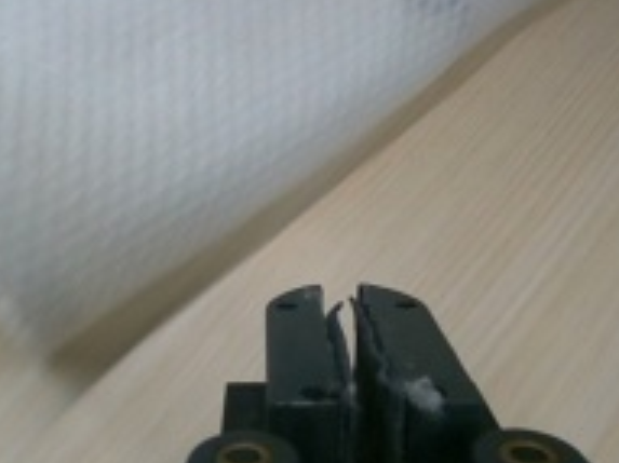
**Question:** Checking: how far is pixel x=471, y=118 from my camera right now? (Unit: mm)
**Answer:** 180 mm

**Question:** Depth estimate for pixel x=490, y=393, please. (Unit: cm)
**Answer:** 14.7 cm

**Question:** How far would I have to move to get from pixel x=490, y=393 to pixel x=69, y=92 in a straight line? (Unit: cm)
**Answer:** 12.0 cm

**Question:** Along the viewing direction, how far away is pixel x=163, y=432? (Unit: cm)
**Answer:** 13.7 cm

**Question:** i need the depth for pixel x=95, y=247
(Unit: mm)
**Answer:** 152 mm

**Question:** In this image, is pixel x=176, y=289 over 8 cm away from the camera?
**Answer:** yes

